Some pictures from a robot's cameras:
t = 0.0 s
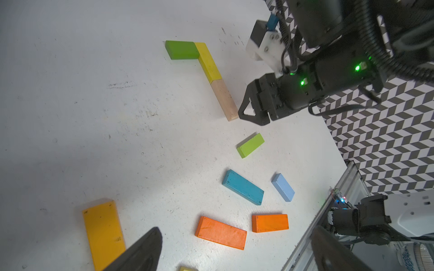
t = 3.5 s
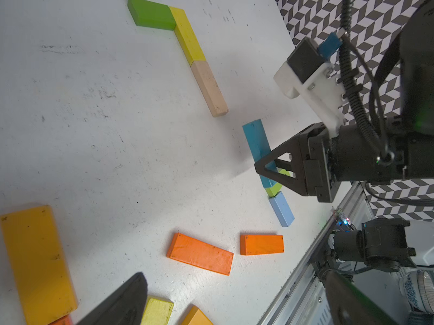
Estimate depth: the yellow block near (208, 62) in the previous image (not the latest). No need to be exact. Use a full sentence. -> The z-distance from the camera to the yellow block near (208, 62) in the previous image (not the latest) is 34 cm.
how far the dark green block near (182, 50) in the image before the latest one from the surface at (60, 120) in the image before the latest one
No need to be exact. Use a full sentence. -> The surface at (60, 120) in the image before the latest one lies at a distance from the dark green block near (182, 50) in the image before the latest one of about 23 cm.
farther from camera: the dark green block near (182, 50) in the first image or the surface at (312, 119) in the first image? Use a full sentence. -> For the dark green block near (182, 50) in the first image versus the surface at (312, 119) in the first image, the deeper object is the surface at (312, 119) in the first image.
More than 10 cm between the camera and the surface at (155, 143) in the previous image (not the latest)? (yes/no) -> Yes
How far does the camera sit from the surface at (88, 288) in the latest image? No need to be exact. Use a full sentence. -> Along the camera's viewing axis, the surface at (88, 288) in the latest image is 18 cm out.
